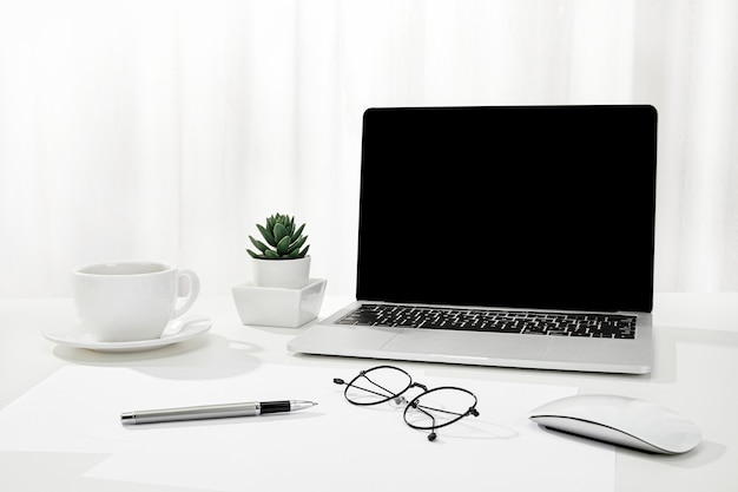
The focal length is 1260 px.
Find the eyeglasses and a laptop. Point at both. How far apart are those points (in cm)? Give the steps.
Eyeglasses: at (415, 408), depth ≈ 88.2 cm
Laptop: at (503, 240), depth ≈ 119.4 cm
Gap across the image ≈ 15.3 cm
Depth gap = 119.4 - 88.2 = 31.2 cm
Straight-line distance = sqrt(gap across the image^2 + depth gap^2) = sqrt(15.3^2 + 31.2^2) = 34.7 cm
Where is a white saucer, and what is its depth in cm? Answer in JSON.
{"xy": [133, 346], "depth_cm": 101.6}
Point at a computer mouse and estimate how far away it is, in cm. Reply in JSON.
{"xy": [620, 422], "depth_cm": 80.4}
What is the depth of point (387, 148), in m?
1.227
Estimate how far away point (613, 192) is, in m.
1.169
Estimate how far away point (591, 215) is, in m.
1.172
